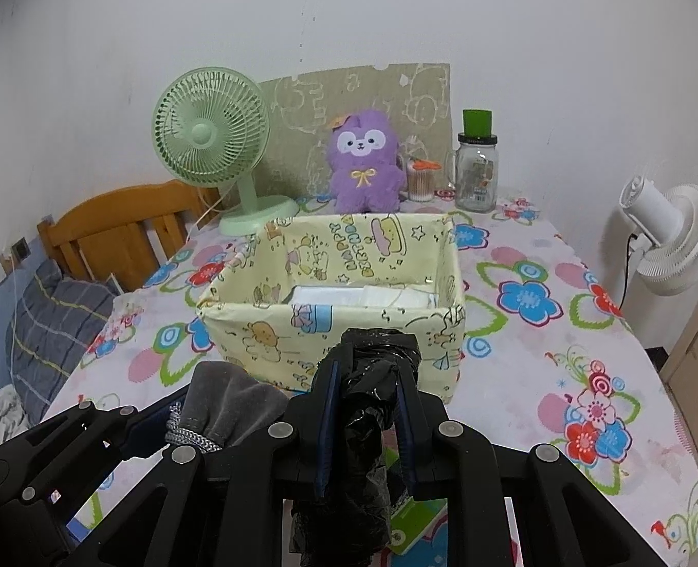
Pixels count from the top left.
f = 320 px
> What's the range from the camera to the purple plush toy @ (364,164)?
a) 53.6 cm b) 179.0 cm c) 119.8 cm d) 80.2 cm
a
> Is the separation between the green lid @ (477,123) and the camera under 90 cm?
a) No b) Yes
b
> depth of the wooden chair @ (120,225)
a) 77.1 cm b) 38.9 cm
a
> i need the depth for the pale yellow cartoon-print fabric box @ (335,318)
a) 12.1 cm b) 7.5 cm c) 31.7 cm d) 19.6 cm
d
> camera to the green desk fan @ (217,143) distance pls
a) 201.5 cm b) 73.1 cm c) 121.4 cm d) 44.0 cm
d
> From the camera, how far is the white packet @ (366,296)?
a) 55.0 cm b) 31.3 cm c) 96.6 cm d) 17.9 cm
b
